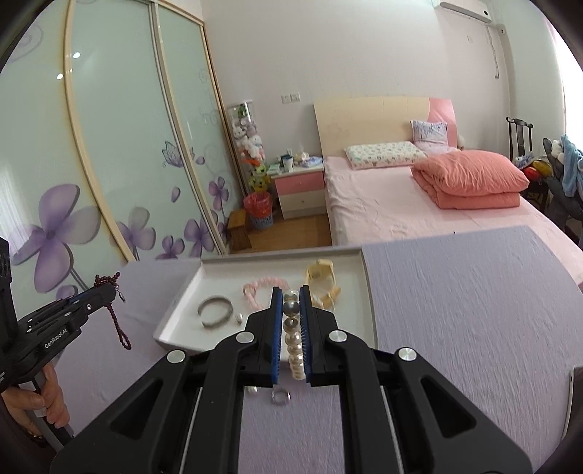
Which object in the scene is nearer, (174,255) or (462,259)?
(462,259)

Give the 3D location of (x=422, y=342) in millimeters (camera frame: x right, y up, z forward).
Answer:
(172, -139, 234)

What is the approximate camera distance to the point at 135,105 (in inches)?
33.95

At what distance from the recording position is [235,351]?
65mm

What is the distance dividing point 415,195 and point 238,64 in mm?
1972

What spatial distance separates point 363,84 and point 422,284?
6.921ft

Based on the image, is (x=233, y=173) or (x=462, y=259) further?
(x=233, y=173)

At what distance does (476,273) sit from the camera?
11.56 inches

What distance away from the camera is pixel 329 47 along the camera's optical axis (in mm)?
1531

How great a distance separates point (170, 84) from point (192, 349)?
5.210 feet

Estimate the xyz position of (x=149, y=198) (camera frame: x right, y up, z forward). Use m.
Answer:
(-0.773, 0.211, 1.039)

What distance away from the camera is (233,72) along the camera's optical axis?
172.7cm

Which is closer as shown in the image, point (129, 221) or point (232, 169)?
point (129, 221)

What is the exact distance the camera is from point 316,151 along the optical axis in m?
2.119

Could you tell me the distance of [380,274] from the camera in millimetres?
360

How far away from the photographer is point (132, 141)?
0.889 meters

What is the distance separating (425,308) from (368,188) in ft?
3.980

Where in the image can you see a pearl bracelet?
(293, 343)
